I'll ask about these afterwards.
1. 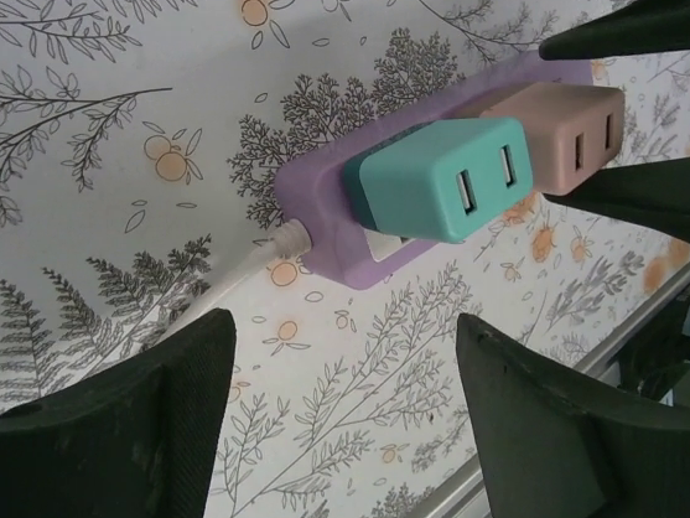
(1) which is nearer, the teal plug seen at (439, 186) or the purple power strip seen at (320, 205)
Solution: The teal plug
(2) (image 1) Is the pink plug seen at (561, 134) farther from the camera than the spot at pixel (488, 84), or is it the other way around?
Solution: The spot at pixel (488, 84)
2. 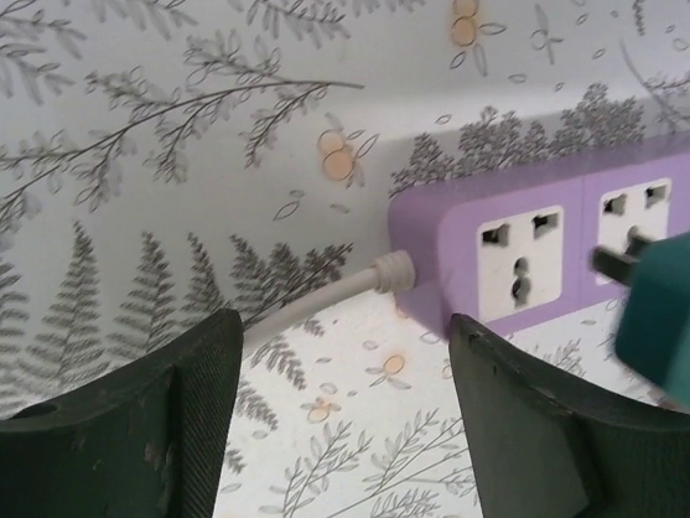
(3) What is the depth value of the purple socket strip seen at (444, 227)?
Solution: Roughly 142 millimetres
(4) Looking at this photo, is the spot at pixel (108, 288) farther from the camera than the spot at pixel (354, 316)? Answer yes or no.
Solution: No
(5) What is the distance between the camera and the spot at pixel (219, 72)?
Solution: Roughly 136 millimetres
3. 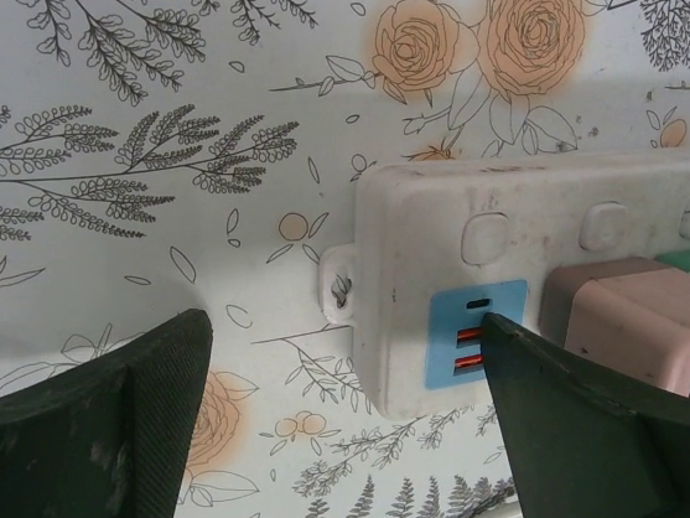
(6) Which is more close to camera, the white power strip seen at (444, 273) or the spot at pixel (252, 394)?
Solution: The white power strip seen at (444, 273)
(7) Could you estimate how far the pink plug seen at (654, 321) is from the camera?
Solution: Roughly 122 millimetres
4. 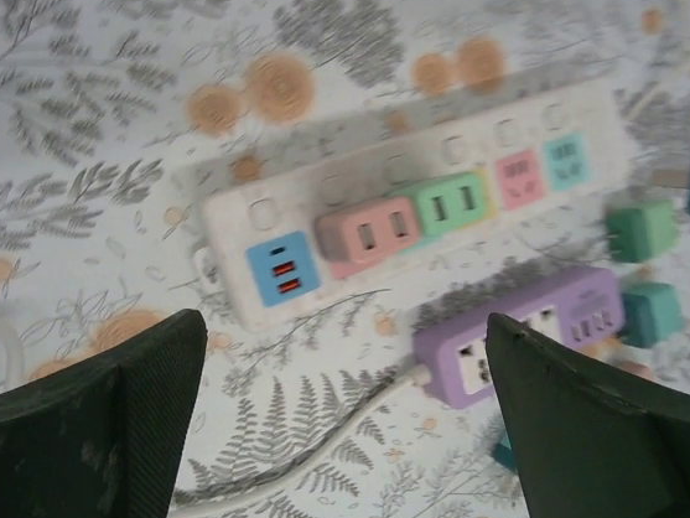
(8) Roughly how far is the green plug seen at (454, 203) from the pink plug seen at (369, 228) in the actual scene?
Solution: Roughly 49 millimetres
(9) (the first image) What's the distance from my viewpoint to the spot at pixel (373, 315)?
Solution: Roughly 225 millimetres
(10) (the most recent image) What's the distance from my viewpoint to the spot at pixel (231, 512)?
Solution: Roughly 292 millimetres
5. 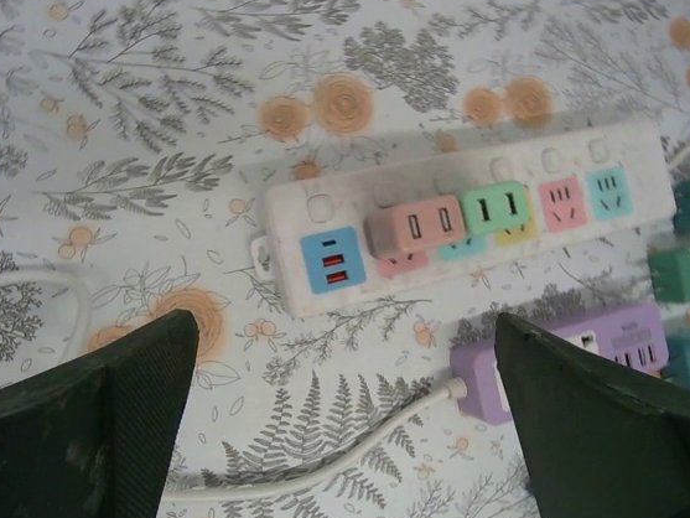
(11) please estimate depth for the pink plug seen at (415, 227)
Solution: Roughly 252 millimetres
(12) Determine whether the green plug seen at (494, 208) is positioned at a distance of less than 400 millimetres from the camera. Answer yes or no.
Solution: Yes
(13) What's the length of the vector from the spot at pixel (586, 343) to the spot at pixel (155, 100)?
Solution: Roughly 321 millimetres
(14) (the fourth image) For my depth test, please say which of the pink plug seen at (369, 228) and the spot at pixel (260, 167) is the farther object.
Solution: The spot at pixel (260, 167)
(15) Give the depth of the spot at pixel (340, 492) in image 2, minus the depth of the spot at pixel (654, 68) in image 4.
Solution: -208 millimetres
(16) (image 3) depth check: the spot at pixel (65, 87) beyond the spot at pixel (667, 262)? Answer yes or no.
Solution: No
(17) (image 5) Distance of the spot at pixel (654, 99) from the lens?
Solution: Roughly 403 millimetres
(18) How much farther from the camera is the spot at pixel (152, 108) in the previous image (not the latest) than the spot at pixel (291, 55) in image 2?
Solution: 122 millimetres
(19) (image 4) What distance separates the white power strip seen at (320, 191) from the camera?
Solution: Roughly 270 millimetres
